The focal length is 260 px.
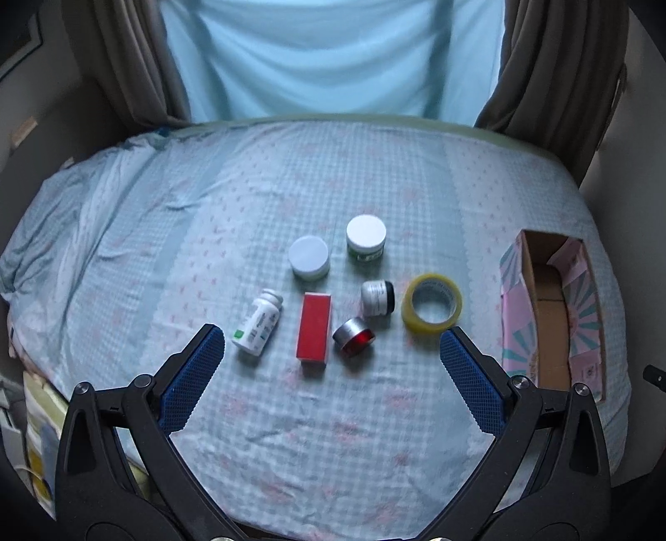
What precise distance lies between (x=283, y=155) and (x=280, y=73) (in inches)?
19.31

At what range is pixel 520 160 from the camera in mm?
564

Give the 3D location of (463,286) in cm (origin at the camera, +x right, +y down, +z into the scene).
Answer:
(23.0, 5.5, 41.2)

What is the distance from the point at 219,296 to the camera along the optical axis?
0.435 m

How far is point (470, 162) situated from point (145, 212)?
0.899 m

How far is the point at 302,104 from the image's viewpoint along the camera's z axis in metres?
0.918

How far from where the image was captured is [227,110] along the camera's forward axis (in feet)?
3.171

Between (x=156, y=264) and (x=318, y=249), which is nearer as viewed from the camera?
(x=318, y=249)

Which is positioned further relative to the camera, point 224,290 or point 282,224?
point 282,224

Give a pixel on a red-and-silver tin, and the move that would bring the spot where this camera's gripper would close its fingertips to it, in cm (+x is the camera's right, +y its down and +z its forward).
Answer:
(354, 337), offset (2.9, 7.9, 21.0)

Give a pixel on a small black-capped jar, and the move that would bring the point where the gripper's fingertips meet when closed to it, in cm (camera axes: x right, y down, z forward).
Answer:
[378,298], offset (6.6, 2.8, 23.9)

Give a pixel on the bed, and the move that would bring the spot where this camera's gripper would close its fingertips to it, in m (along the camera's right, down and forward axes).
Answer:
(208,187), offset (-0.322, -0.209, 0.462)

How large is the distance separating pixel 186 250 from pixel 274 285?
0.766 ft

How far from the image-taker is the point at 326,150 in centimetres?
62.2

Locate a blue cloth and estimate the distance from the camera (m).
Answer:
[333, 54], 0.722 m

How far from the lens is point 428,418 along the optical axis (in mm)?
305

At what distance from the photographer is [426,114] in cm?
86.6

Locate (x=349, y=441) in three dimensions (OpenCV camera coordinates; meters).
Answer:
(0.024, 0.267, 0.297)

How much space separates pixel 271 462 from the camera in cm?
27.9

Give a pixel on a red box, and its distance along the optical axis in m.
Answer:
[314,331], 0.356 m

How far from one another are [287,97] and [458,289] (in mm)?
950

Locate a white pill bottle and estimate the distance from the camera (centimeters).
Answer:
[258, 323], 36.5 centimeters

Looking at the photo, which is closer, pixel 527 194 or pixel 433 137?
pixel 527 194
